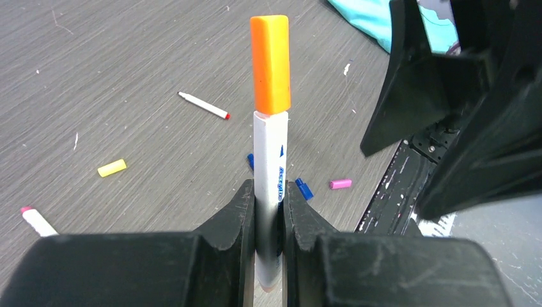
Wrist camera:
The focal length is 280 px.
Of the two, pixel (525, 105) and pixel (395, 181), which one is farther back?
Answer:
pixel (395, 181)
Which has the larger depth value, pixel (477, 193) or pixel (480, 57)?
Answer:
pixel (480, 57)
What's the camera depth reading for pixel (354, 86)? [inches] A rough figure will do. Just the number.
Answer:
20
Which lies at a shorter distance from the camera: pixel (476, 278) or pixel (466, 93)?
Answer:
pixel (476, 278)
